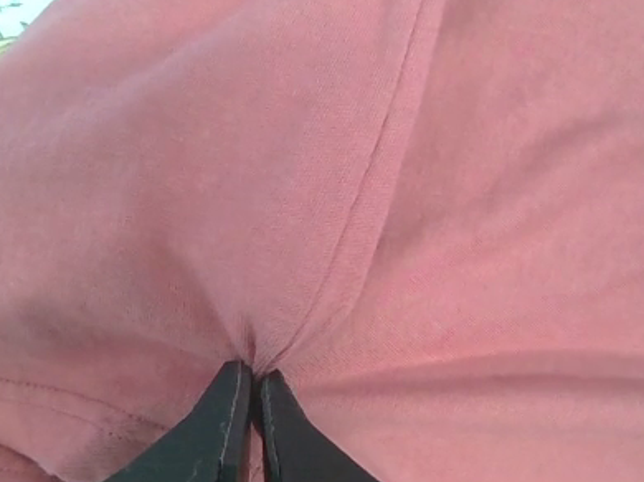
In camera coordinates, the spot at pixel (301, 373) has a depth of 0.189 m.
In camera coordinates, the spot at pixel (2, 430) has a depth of 0.174 m.
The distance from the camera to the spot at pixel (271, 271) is 0.170 m.
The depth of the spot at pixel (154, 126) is 0.167 m.
